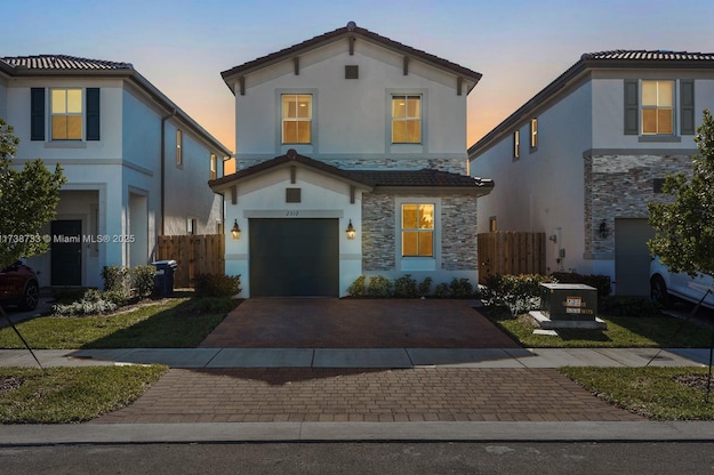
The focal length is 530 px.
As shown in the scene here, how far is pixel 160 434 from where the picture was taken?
580cm

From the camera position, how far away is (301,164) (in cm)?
1599

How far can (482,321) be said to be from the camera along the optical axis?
12.7m

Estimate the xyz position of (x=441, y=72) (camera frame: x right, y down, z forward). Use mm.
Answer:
(2942, -5746, 18401)

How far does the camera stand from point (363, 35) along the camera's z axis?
59.7 feet

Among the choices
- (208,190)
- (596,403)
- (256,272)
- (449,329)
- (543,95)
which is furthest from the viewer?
(208,190)

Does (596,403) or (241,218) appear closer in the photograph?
(596,403)

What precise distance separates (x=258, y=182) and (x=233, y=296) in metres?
3.58

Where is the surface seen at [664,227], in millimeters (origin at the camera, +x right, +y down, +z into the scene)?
(4844, -153, 8340)

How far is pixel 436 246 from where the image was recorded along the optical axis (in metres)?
17.1

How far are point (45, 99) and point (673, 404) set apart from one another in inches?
722

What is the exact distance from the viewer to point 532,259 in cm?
2016

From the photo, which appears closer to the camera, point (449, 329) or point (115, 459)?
point (115, 459)

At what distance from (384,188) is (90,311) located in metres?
9.10

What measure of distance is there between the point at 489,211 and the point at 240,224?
53.1ft

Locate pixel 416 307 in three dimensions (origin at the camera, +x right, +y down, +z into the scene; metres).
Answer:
(1.63, 1.93, 14.45)

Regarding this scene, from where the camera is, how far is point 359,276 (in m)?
16.4

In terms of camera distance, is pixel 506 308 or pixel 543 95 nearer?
pixel 506 308

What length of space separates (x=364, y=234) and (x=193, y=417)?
11.0 meters

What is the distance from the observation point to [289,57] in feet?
59.7

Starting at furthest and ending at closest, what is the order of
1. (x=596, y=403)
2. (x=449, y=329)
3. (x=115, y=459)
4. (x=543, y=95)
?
(x=543, y=95)
(x=449, y=329)
(x=596, y=403)
(x=115, y=459)

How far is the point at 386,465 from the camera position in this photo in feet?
16.5

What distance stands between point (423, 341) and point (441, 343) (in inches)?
14.4
